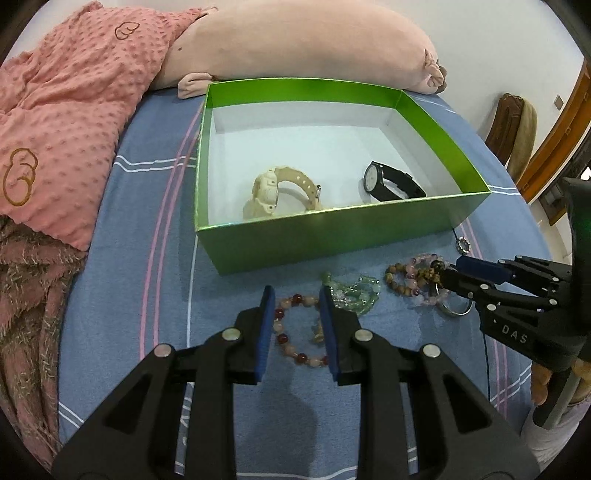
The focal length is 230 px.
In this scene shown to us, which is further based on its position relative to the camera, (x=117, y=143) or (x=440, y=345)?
(x=117, y=143)

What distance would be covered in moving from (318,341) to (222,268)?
0.09 m

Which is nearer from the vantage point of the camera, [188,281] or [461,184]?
[188,281]

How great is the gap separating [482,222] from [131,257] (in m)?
0.43

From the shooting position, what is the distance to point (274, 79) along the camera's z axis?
22.1 cm

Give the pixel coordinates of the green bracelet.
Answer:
(354,294)

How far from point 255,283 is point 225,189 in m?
0.10

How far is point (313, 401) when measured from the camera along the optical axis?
0.13 m

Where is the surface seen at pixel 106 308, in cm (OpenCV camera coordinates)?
(-17.0, 6.6, 14.2)

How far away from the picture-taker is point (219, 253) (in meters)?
0.14

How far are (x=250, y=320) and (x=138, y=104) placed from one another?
1.474 feet

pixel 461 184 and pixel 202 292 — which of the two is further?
pixel 461 184

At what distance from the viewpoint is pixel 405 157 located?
0.928 feet

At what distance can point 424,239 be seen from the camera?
0.22 m

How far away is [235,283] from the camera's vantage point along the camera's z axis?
6.89 inches

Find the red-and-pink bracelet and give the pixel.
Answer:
[300,324]

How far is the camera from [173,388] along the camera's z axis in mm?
54

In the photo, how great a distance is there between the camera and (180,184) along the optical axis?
0.724 ft

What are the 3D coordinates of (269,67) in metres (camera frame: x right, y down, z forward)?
(-0.047, -0.299, 0.322)
